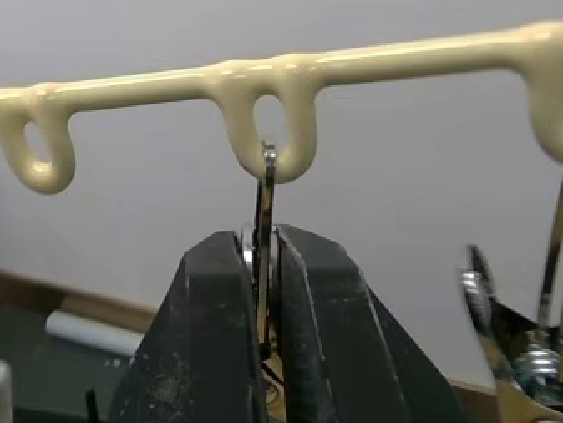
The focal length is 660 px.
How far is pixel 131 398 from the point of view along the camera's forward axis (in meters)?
0.068

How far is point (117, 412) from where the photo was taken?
0.220ft

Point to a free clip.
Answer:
[557,377]

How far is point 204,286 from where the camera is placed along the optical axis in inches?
3.16

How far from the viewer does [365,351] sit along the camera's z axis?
0.072m

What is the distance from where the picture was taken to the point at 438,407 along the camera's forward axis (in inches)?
2.70

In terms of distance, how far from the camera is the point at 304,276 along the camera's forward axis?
3.28 inches

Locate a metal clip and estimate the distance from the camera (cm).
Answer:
(263,193), 10.6 cm

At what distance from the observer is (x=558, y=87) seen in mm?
100

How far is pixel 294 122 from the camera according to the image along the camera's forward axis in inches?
4.11
